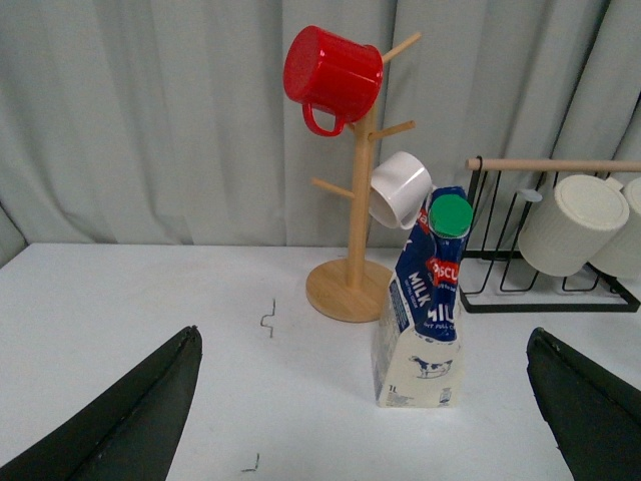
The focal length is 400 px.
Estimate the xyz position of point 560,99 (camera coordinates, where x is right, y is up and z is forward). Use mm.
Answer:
(299, 183, 493)

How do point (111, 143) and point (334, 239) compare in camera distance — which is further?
point (334, 239)

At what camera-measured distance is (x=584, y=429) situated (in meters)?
0.081

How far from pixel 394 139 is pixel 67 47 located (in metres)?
0.387

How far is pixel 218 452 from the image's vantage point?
0.340 m

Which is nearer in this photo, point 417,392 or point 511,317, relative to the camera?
point 417,392

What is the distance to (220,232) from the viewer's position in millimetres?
607

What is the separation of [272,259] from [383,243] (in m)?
0.173

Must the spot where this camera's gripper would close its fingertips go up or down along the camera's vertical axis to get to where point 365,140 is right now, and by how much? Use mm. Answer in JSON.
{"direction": "up", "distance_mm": 131}

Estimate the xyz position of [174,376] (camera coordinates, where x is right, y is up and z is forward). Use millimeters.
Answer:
(-31, -27, 84)

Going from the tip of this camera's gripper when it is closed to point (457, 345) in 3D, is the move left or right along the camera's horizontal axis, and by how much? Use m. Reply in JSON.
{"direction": "right", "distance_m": 0.099}

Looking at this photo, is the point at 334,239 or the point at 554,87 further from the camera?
the point at 334,239

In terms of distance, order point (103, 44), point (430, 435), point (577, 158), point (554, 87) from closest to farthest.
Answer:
point (430, 435) < point (103, 44) < point (554, 87) < point (577, 158)

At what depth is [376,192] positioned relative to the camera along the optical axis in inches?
18.41

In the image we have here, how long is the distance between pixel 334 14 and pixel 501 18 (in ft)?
0.617

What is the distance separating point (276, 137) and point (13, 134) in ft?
1.085

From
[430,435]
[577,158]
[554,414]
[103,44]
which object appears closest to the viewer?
[554,414]

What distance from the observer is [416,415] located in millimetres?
375

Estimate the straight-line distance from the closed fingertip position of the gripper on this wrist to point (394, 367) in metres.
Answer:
0.268

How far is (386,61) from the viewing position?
1.287 feet

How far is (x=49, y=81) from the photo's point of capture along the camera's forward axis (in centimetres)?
46.6

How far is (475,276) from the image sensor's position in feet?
1.851

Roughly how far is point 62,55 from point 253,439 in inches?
17.91

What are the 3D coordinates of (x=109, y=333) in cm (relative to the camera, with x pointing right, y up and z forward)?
(-24.4, -10.0, 46.0)

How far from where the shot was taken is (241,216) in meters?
0.585

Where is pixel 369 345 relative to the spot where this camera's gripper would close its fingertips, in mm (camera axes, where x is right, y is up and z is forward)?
(46, -90, 350)

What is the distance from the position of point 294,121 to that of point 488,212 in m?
0.293
